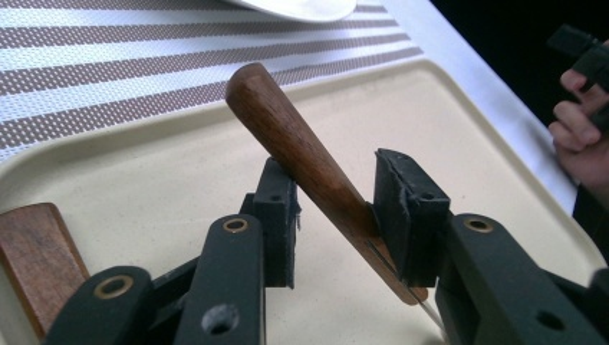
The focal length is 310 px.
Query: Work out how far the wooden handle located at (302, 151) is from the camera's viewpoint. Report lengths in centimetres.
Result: 8.9 cm
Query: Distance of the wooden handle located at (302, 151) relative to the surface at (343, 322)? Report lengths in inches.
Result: 3.6 in
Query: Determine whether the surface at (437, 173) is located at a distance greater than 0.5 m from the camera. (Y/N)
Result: N
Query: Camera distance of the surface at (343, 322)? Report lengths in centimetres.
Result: 13.9 cm
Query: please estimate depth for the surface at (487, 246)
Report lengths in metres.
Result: 0.064 m
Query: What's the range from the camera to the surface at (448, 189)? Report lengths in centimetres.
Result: 24.0 cm
